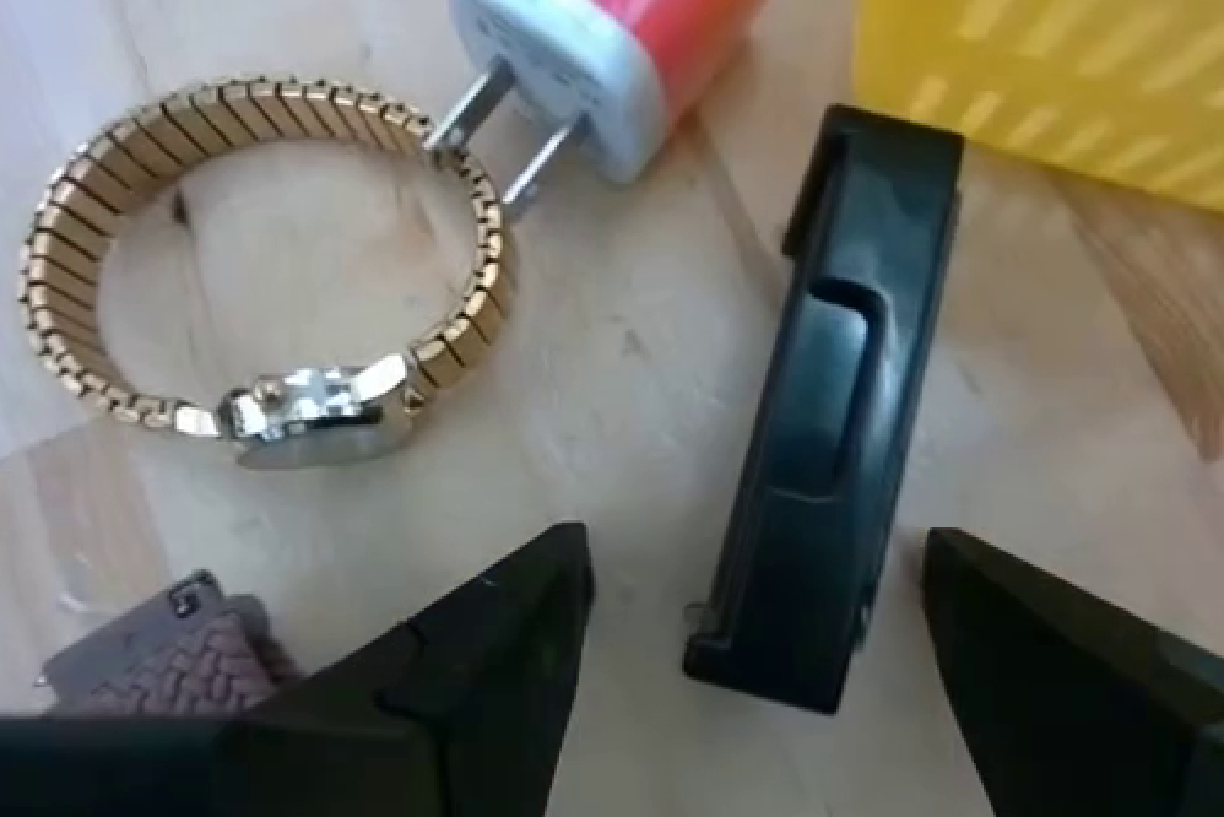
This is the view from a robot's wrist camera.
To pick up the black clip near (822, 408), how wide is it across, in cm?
Roughly 1.5 centimetres
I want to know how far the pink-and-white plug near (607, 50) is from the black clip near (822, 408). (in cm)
Roughly 4.8 centimetres
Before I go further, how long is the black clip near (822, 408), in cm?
Roughly 6.1 centimetres
